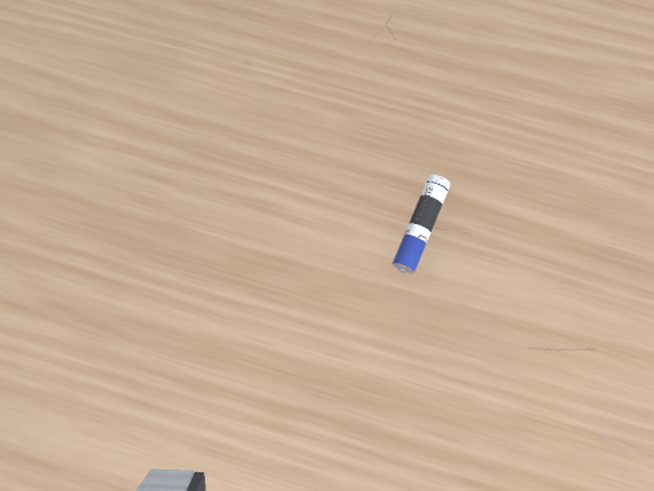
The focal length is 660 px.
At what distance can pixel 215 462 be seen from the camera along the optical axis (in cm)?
28.0

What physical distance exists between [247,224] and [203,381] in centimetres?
7.1

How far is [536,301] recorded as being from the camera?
278mm

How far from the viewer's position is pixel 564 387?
26.7 centimetres

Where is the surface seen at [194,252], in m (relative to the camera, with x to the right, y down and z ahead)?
(-0.058, 0.004, 0.305)

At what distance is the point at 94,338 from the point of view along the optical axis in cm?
30.1

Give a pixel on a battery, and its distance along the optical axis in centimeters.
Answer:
(421, 224), 28.3 centimeters

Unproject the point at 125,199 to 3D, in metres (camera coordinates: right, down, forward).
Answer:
(-0.091, -0.021, 0.317)

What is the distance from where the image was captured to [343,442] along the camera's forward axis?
274 millimetres

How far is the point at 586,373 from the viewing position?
26.7 centimetres

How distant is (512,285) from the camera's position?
0.923 feet

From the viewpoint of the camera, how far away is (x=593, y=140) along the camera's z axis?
29.4cm
